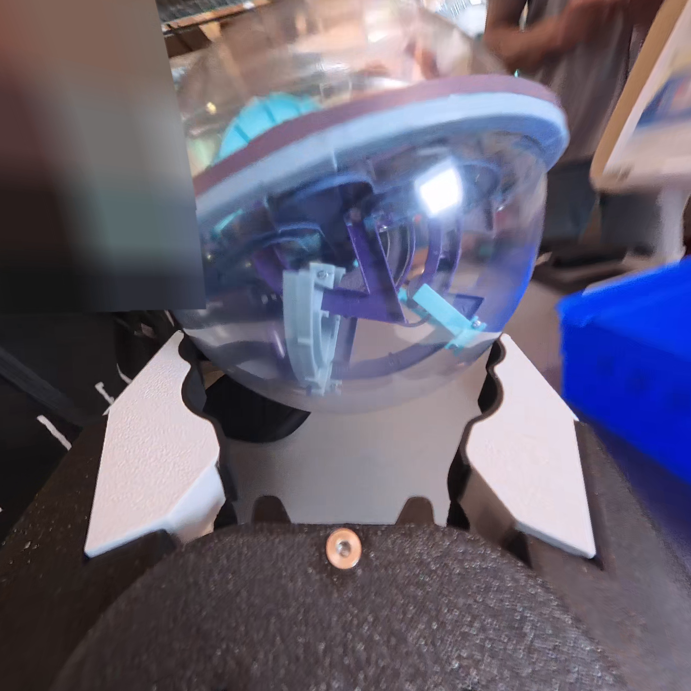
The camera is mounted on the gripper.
Checking pixel (421, 332) against pixel (14, 415), the farther from the camera turns out to be pixel (14, 415).
Comparing how far pixel (376, 492) and pixel (248, 113) are from the camera, the farther is pixel (376, 492).
Depth-wise, pixel (655, 188) exceeds pixel (283, 61) by 278 millimeters.
The Euclidean distance from pixel (248, 113) to pixel (14, 415) measures 257 millimeters.
Pixel (354, 285) sits 84 millimeters from the camera.
Between pixel (655, 188) and pixel (354, 285), the distance is 484 millimeters.
